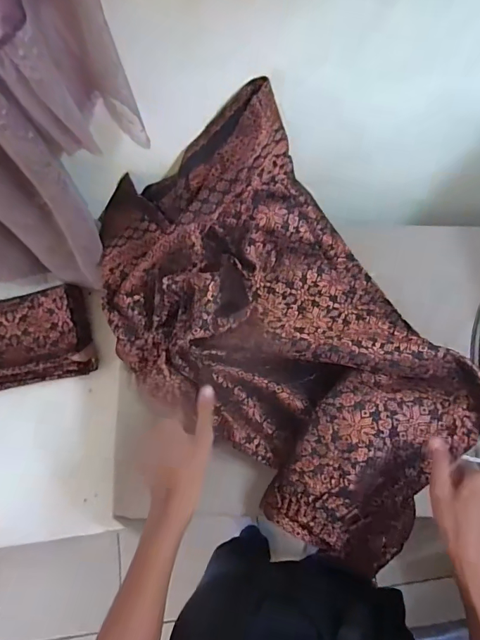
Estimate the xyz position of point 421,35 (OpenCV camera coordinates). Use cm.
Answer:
(20.5, -31.3, 50.8)

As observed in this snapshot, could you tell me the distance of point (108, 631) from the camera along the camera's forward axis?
0.400 m

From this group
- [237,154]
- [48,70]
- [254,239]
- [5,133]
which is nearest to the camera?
[48,70]

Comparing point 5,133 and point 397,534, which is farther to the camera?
point 397,534

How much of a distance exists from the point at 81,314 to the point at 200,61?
1.593 feet

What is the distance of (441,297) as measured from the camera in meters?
0.713

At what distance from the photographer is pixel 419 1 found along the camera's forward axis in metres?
0.470

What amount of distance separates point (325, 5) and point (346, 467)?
0.508 meters

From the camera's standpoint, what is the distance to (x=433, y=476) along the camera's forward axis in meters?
0.455

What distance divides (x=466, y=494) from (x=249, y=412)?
0.308 meters

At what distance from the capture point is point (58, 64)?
486 millimetres

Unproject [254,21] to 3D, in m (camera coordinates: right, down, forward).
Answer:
(0.017, -0.308, 0.489)

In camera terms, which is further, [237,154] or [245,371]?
[245,371]

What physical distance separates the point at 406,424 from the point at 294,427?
0.503 feet

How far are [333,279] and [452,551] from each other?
445 millimetres

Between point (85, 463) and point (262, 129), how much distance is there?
664 mm

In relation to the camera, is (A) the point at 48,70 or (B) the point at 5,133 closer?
(A) the point at 48,70

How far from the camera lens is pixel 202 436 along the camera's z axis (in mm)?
516

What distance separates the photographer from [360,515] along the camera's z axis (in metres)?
0.533

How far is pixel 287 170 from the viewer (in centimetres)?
67.0

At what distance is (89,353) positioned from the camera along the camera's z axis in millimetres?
824

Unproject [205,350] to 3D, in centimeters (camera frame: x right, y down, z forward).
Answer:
(-5.1, 4.9, 64.2)

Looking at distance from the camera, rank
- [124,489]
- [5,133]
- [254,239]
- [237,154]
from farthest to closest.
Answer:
[254,239] → [124,489] → [237,154] → [5,133]
